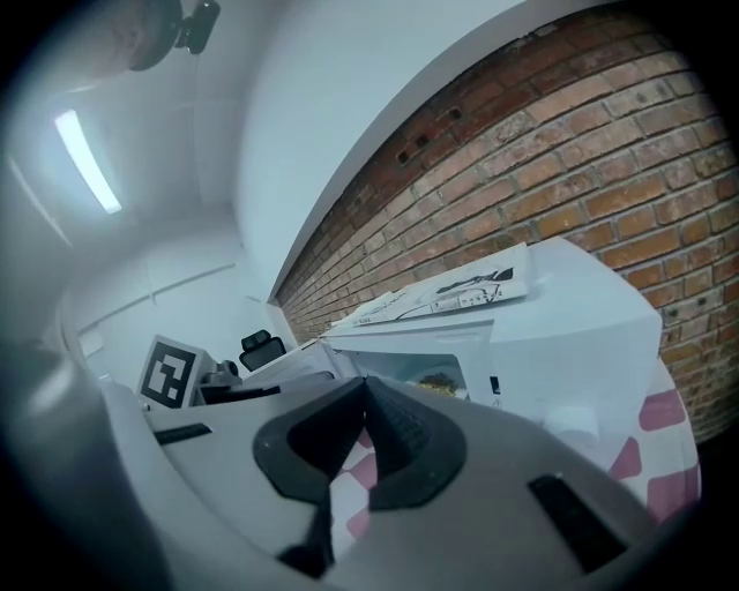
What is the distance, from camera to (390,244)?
601mm

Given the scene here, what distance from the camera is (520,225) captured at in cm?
31.5

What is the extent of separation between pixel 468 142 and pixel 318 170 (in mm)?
470

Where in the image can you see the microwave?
(582, 323)

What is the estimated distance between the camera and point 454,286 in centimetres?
19.0

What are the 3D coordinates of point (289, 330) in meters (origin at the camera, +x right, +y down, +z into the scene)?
(-1.132, 0.515, 2.265)

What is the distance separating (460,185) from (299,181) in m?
0.604

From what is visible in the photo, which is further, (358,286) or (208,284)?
(208,284)

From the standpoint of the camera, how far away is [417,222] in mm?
501

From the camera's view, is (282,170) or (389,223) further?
(282,170)

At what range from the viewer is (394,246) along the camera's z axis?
594mm

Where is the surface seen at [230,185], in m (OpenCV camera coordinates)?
(-1.910, -1.473, 1.766)

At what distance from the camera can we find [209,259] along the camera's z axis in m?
1.843

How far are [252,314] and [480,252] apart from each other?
8.257ft

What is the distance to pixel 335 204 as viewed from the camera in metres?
0.725

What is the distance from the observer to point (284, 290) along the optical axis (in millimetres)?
1757

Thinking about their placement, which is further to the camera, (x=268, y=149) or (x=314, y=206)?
(x=268, y=149)

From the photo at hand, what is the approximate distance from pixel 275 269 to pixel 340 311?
664 millimetres
